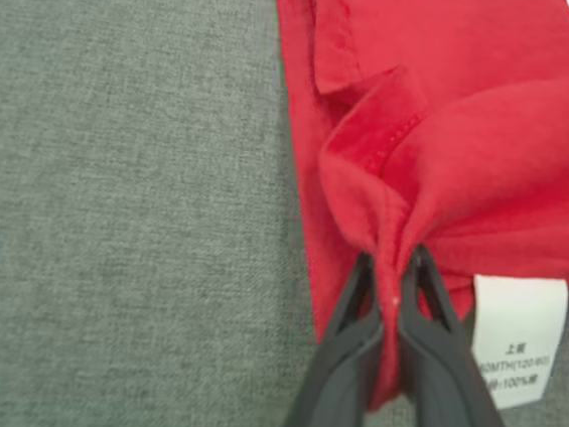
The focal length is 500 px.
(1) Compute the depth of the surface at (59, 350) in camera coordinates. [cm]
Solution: 11.5 centimetres.
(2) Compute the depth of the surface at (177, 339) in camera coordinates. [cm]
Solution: 11.8 centimetres.
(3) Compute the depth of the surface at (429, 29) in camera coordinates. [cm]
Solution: 18.1 centimetres.
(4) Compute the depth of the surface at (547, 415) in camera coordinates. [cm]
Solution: 11.5 centimetres.
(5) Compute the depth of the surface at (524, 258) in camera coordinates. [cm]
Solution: 11.9 centimetres.
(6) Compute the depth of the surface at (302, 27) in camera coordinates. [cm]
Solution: 17.5 centimetres.
